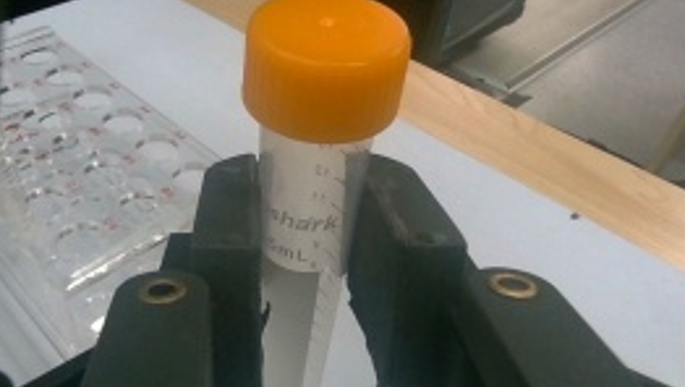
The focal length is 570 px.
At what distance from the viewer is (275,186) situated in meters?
0.075

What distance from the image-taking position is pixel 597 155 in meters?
0.407

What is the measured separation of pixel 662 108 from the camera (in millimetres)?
1826

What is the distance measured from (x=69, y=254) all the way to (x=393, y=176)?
12.9cm

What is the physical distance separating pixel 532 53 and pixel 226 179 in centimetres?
205.8

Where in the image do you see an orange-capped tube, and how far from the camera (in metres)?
(312,197), 0.074 metres

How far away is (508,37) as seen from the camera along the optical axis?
2.053 m

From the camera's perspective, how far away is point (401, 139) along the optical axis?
359 millimetres

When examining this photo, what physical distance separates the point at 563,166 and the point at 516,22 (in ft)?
6.270

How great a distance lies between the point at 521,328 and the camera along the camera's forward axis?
0.065 metres

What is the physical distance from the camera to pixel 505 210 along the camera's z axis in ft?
1.059

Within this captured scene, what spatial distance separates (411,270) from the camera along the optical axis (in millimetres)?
74

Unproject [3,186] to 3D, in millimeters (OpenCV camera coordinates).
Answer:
(-123, -3, 193)

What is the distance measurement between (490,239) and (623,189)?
13.0 centimetres

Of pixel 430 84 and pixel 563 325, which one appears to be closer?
pixel 563 325

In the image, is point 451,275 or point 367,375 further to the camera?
point 367,375

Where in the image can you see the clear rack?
(64, 158)

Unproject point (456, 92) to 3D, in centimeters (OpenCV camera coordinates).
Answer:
(8.4, -7.6, 44.8)
